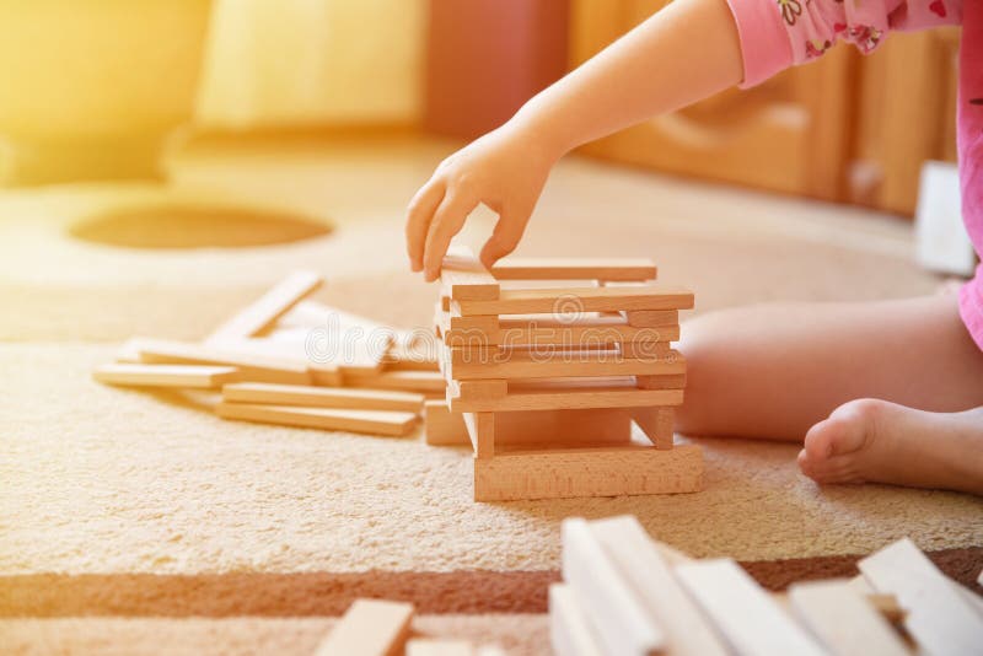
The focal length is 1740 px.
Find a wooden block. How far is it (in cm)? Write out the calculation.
Pixel: (579, 301)
Opposite edges: (451, 306), (692, 296)
Apparent span = √((692 − 451)² + (306 − 296)²) = 241 px
True span ≈ 11.3 cm
Distance = focal length × true span ÷ apparent span = 1740 × 11.3 ÷ 241 = 81.6 cm
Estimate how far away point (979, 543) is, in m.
0.793
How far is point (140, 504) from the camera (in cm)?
81.6
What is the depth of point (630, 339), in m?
0.829
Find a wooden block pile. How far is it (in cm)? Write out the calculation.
Pixel: (293, 365)
Opposite edges: (98, 367), (442, 380)
Apparent span = √((442 − 98)² + (380 − 367)²) = 344 px
True span ≈ 19.3 cm
Distance = focal length × true span ÷ apparent span = 1740 × 19.3 ÷ 344 = 97.6 cm
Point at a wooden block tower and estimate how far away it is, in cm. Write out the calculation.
Pixel: (562, 377)
Opposite edges: (441, 284), (699, 483)
Apparent span = √((699 − 441)² + (483 − 284)²) = 326 px
True span ≈ 15.6 cm
Distance = focal length × true span ÷ apparent span = 1740 × 15.6 ÷ 326 = 83.3 cm
